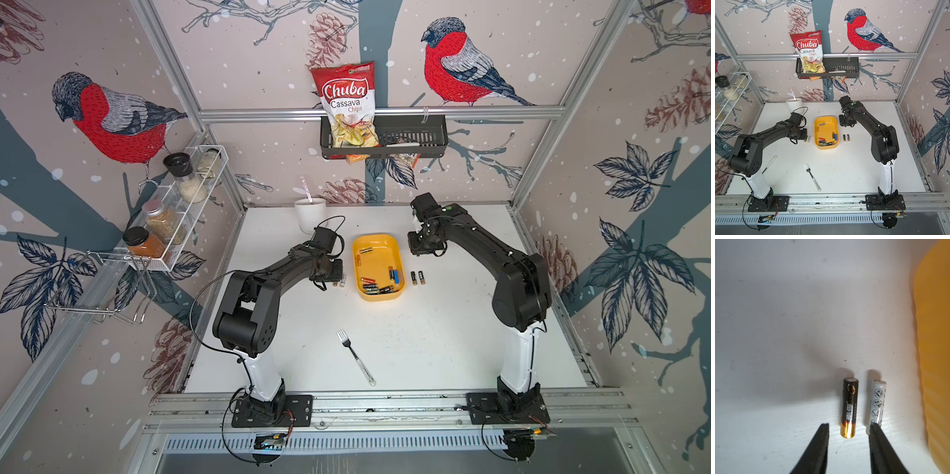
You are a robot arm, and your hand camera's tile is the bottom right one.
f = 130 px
Forward gap along the gripper's pointing direction between gripper tips and the black-and-gold battery located at [849, 409] in metres?
0.020
